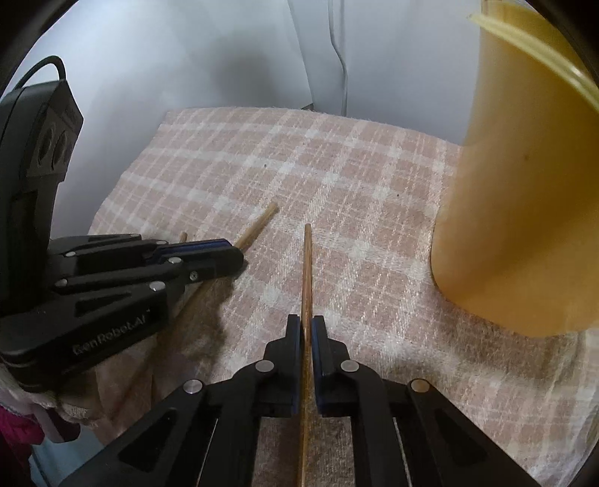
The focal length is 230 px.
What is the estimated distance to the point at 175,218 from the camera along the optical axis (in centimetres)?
18.5

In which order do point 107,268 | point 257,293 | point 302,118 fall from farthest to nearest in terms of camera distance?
point 302,118 → point 257,293 → point 107,268

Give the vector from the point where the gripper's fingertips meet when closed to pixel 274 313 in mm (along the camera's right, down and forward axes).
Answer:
(-17, -4, 7)

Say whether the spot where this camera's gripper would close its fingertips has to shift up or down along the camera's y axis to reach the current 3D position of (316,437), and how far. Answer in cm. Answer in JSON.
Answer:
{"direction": "down", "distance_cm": 6.4}

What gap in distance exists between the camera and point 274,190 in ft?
0.57

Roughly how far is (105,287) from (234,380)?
66 millimetres

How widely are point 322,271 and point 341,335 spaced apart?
0.133 ft

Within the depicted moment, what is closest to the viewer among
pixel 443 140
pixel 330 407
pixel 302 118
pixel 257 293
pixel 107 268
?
pixel 330 407

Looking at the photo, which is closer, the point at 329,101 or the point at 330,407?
the point at 330,407

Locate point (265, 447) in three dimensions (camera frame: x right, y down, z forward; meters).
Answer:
(-0.021, 0.112, 0.103)

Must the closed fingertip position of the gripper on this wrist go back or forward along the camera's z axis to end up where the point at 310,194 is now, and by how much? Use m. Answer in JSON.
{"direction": "forward", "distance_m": 0.036}

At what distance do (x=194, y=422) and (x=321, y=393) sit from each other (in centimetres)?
4.4

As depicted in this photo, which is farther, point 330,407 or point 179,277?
point 179,277

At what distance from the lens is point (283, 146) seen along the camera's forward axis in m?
0.19

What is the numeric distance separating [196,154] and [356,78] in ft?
0.99

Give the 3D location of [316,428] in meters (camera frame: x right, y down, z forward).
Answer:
(0.009, 0.095, 0.105)

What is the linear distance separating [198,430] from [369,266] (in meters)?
0.12

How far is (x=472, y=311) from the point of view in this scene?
106 millimetres

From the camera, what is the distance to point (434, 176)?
152mm

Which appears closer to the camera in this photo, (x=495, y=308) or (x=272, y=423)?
(x=495, y=308)

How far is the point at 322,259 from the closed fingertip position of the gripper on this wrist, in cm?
4.1

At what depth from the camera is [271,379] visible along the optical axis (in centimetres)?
7.6

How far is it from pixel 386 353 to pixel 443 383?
0.04 m

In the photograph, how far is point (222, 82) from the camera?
0.981 ft

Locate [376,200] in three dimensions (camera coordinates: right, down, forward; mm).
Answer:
(53, -42, 153)

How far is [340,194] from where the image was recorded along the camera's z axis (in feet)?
0.53

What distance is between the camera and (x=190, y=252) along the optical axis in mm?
120
